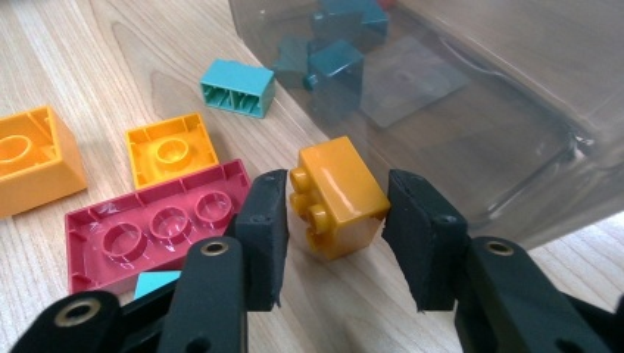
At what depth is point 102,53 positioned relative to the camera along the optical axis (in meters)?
0.182

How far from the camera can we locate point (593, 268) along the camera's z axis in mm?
126

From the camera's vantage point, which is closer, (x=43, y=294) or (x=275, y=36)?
(x=43, y=294)

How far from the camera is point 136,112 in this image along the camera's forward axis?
0.158m

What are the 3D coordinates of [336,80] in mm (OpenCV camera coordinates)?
(10, -37, 124)

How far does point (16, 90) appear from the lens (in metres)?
0.162

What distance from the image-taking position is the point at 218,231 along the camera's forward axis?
118 mm

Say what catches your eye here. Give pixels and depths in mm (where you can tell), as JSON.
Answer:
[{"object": "small orange brick", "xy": [342, 196], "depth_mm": 86}, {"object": "teal brick", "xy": [237, 87], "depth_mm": 150}, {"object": "clear box", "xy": [477, 111]}, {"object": "long red brick", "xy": [158, 224], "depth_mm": 116}]

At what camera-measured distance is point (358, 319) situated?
11.0 centimetres

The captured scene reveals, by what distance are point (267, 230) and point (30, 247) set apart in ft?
0.348

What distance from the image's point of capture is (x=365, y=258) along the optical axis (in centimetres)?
12.3

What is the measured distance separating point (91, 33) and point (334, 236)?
0.203 m

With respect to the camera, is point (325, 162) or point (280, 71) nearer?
point (325, 162)

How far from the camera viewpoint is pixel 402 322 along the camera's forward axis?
0.362 feet

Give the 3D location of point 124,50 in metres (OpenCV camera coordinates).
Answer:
(-0.109, -0.073, 0.185)

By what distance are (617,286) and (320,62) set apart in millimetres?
144

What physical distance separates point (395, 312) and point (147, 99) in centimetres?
15.2

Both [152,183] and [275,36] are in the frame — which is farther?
[275,36]
